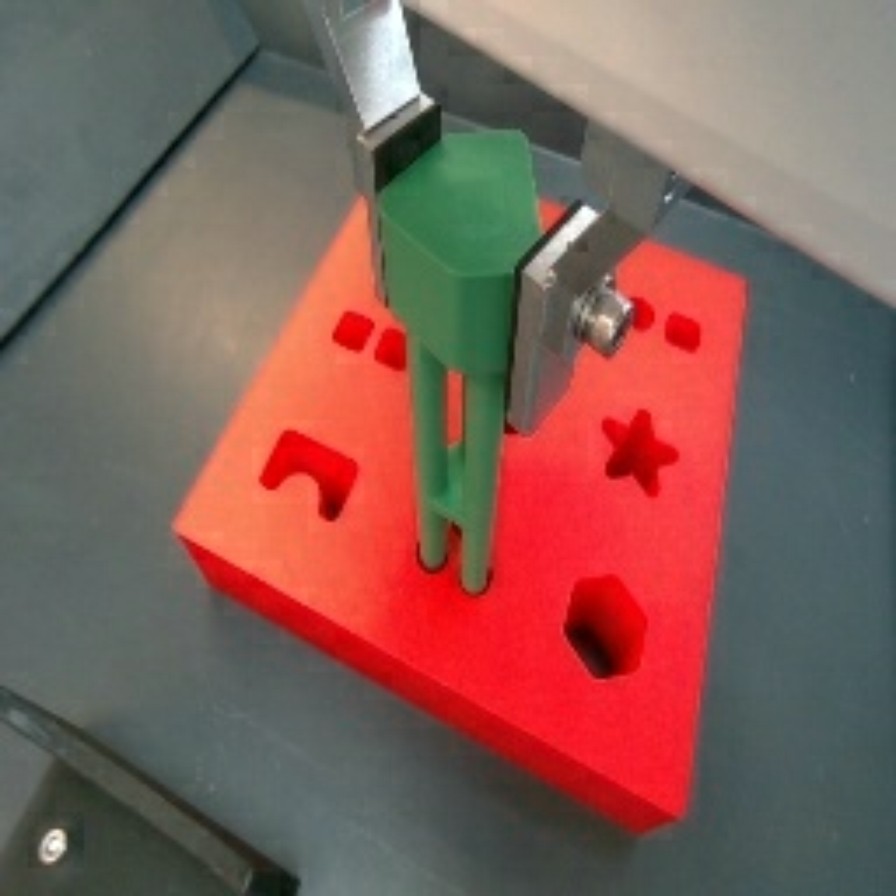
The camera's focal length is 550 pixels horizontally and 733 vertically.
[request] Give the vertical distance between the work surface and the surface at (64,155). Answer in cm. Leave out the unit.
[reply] 3.0
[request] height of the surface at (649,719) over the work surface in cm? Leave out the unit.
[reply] 4.9
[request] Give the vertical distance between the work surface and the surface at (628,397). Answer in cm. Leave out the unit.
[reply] 4.9
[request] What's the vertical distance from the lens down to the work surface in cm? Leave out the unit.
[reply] 26.9
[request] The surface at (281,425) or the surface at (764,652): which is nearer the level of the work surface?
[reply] surface at (764,652)
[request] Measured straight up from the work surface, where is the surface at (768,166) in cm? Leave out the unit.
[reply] 22.9
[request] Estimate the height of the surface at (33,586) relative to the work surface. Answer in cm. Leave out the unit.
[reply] 0.0
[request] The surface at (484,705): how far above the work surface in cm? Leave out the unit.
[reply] 4.8
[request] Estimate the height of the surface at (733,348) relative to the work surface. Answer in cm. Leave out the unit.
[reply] 4.9
